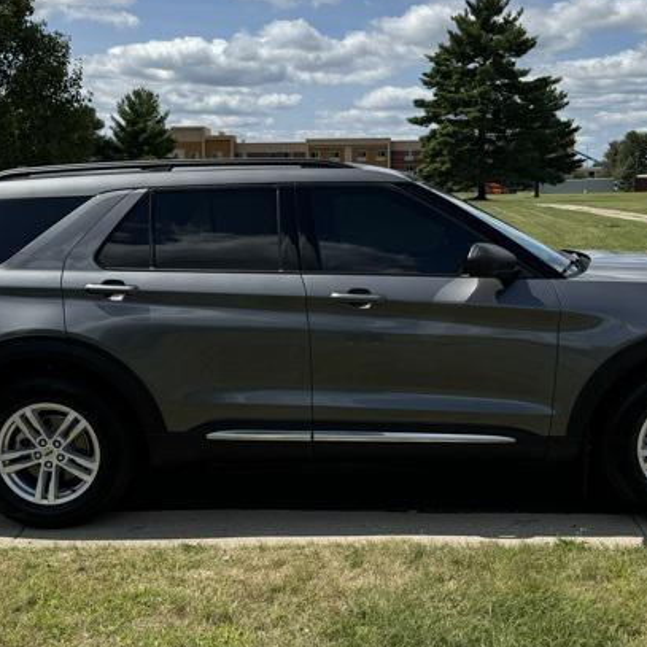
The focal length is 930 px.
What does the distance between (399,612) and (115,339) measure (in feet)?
6.32

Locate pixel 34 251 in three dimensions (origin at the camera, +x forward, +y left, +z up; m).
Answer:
(4.60, 1.42, 0.35)

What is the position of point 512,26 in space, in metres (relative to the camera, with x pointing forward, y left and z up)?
(57.59, -11.76, 18.48)

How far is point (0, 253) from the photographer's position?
15.2ft

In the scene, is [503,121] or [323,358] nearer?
[323,358]

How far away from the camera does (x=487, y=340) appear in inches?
171

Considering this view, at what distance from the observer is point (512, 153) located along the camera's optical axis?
192 ft

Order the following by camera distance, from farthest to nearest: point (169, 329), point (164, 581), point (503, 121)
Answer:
point (503, 121), point (169, 329), point (164, 581)

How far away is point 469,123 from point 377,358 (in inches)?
2194

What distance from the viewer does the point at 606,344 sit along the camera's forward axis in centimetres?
431

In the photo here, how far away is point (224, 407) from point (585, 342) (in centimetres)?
173

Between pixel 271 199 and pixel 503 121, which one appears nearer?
pixel 271 199

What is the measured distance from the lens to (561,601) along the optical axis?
11.3 feet

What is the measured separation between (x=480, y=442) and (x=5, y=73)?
18.3m

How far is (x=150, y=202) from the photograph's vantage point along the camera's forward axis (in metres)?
4.63

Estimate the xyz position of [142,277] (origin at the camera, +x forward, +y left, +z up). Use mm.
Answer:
(4520, 877, 223)

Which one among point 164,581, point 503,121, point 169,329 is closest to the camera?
point 164,581

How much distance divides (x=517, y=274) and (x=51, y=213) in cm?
231

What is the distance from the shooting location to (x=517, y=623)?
3.26m

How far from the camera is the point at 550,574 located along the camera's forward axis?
12.2 feet

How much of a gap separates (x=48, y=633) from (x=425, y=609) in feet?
4.41

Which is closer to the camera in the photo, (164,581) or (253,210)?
(164,581)

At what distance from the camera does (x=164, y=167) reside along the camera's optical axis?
4.78 metres
